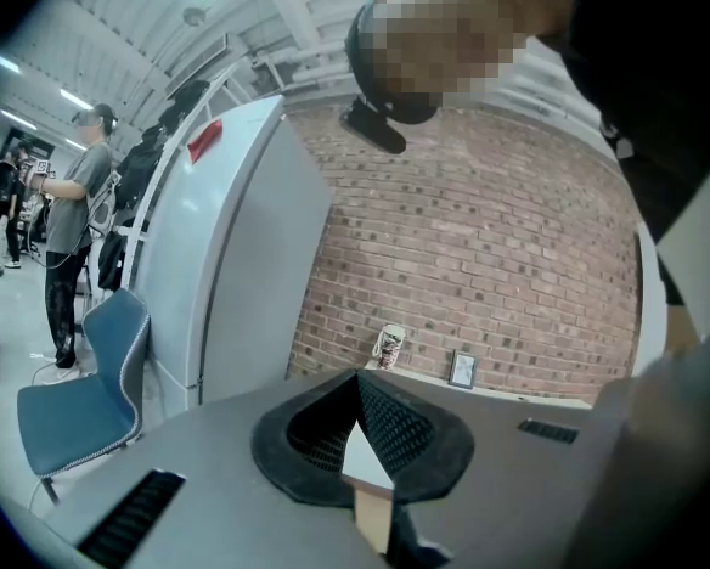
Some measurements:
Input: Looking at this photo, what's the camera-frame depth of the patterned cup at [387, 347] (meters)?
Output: roughly 0.685m
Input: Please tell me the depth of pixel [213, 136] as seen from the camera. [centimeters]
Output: roughly 37.6cm
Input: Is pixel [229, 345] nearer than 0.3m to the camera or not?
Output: no
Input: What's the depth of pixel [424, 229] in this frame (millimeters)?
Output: roughly 809mm
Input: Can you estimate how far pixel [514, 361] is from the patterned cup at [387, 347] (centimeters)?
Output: roughly 61.1cm
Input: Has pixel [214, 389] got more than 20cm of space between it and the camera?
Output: yes
